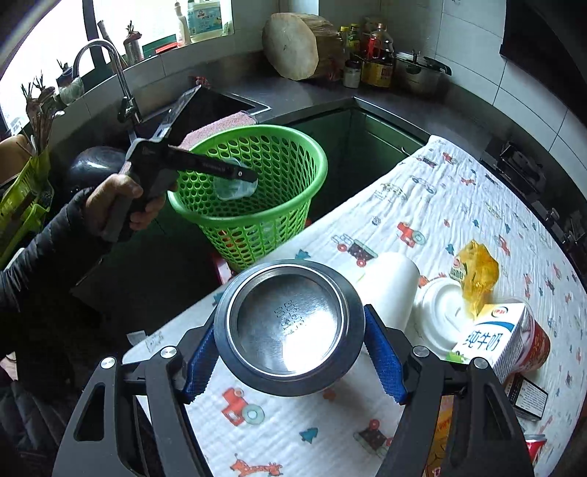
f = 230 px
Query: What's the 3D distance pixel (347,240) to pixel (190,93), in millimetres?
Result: ~268 millimetres.
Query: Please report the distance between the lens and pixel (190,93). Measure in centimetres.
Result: ~20 centimetres.
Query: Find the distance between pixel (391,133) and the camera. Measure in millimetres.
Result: ~585 millimetres.
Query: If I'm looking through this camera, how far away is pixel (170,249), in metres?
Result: ~0.54 metres.
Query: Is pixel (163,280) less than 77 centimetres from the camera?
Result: Yes.
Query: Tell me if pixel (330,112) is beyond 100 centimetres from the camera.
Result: No.
